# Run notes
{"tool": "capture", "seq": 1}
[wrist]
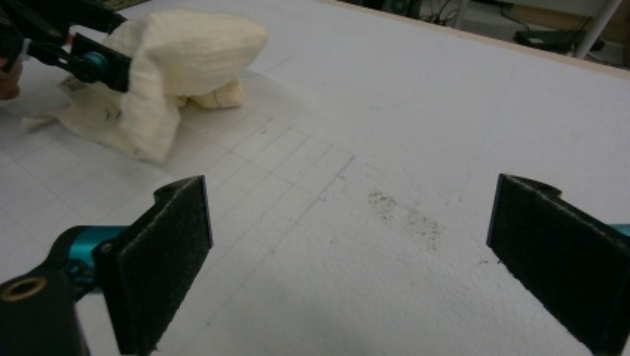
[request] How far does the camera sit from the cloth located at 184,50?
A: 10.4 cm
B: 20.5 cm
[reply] B
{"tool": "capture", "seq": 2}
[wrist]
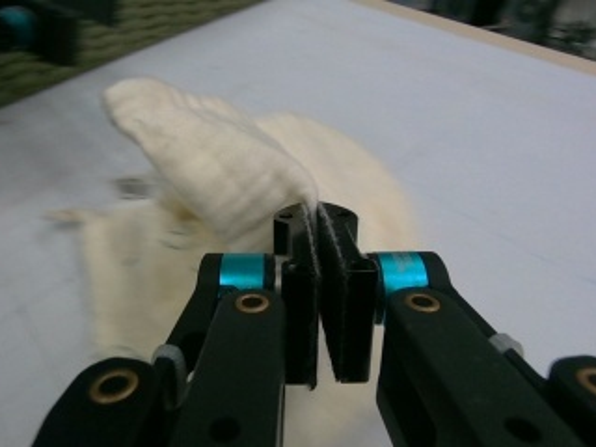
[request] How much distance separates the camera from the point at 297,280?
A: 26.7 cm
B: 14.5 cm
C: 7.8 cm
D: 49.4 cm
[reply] C
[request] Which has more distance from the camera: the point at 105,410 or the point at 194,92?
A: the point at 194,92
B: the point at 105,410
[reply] A
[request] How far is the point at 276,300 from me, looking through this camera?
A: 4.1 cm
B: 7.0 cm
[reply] B
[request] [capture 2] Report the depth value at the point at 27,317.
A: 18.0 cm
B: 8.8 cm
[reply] A
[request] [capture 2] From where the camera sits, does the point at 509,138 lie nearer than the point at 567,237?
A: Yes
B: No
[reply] B
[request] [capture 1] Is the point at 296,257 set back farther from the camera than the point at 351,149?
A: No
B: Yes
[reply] A
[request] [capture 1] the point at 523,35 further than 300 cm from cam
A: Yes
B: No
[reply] B
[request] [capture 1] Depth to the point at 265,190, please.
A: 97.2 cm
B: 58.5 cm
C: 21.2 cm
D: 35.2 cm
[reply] C
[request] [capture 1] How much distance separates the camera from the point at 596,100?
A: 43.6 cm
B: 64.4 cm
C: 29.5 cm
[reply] C
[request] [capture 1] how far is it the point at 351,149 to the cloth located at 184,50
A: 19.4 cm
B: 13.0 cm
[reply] B
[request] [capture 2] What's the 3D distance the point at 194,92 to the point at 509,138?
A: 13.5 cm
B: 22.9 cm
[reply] B
